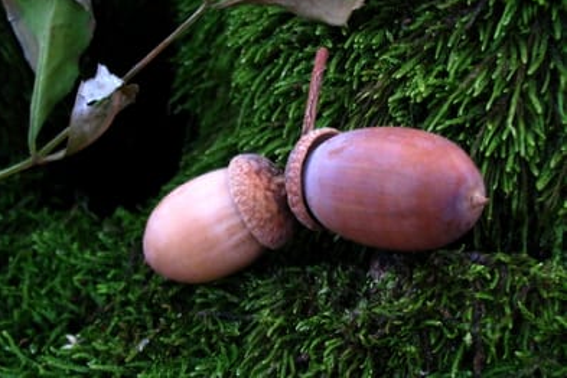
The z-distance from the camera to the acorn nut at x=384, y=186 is 19 cm.
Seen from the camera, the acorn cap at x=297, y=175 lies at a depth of 20 cm.
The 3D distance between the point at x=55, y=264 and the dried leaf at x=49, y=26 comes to 4 cm.
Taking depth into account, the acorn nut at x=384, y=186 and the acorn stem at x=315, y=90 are 2 cm apart.
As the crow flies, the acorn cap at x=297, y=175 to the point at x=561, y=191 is 4 cm.
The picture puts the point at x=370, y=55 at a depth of 22 cm.
